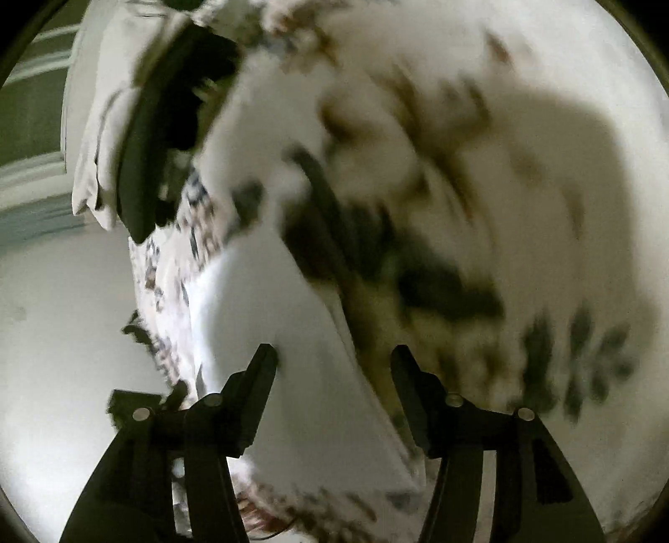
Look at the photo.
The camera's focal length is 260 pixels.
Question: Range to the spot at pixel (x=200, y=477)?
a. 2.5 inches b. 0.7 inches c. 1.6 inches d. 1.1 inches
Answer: c

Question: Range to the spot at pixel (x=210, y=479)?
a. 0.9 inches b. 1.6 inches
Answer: b

